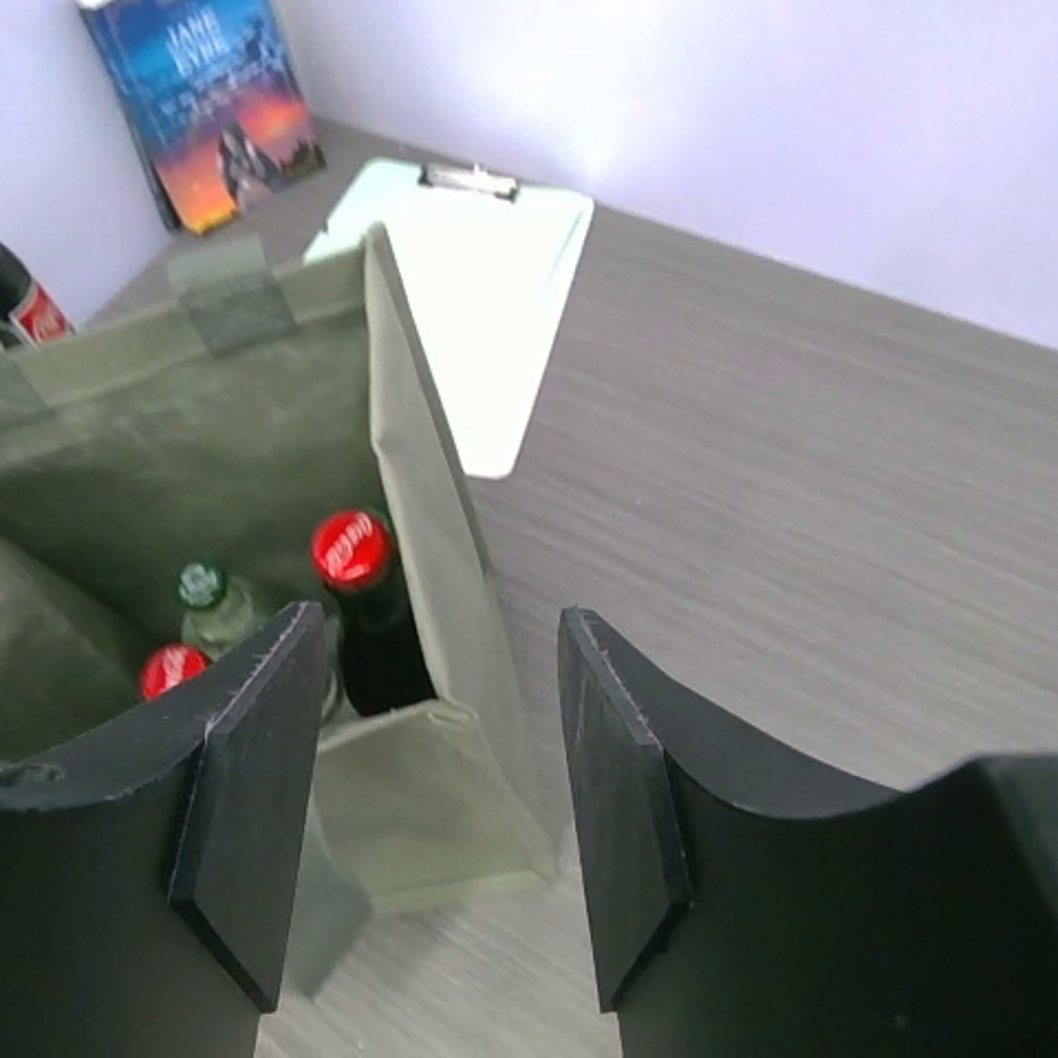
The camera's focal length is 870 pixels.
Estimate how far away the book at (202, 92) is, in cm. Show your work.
True span: about 15.8 cm
Endpoints: (128, 122), (289, 57)
Span in pixels = sqrt((289 - 128)^2 + (122 - 57)^2) = 174 px
Depth = focal length * true span / span in pixels = 870 * 15.8 / 174 = 79.0 cm
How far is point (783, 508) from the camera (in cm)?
59.0
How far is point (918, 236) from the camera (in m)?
0.624
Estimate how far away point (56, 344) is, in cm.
34.0
